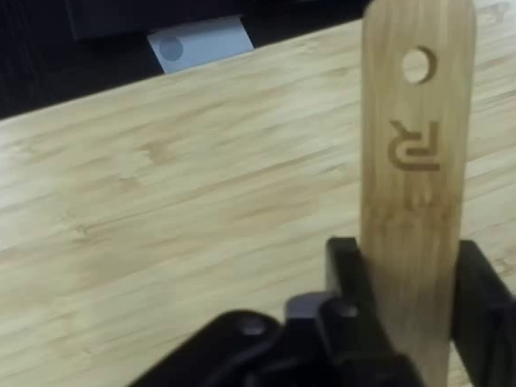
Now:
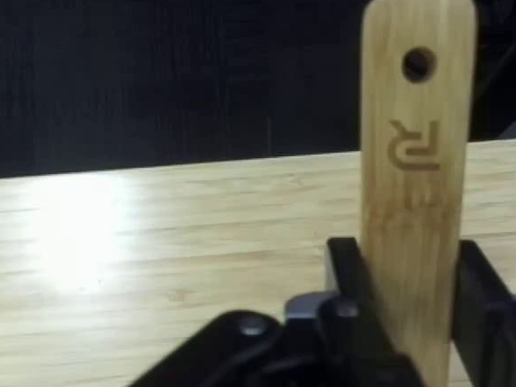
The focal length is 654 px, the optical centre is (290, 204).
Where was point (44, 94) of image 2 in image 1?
out of view
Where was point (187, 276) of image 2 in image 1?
out of view
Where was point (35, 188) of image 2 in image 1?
out of view
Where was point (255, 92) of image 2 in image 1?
out of view
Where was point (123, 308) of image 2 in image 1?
out of view
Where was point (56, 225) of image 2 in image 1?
out of view
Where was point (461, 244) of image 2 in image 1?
on the gripper
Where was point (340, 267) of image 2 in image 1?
on the gripper
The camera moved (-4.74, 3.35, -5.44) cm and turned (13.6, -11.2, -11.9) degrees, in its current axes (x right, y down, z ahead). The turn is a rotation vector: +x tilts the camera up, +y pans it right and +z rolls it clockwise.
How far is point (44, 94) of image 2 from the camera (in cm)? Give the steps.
Same point in image 1: out of view, so can't triangulate
Estimated depth ~ 113.2 cm
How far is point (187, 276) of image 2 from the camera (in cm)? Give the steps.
Same point in image 1: out of view, so can't triangulate
Estimated depth ~ 28.3 cm
